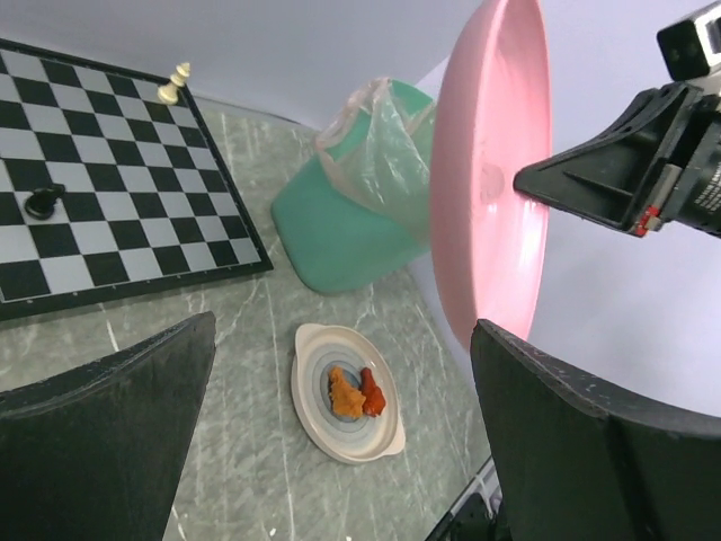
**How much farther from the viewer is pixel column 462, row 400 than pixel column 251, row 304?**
10.0 inches

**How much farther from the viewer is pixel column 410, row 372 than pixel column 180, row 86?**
6.3 inches

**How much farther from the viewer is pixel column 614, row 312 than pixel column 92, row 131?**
9.8 inches

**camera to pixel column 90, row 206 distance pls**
17.7 inches

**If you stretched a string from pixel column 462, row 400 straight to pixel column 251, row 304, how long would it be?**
18.2 inches

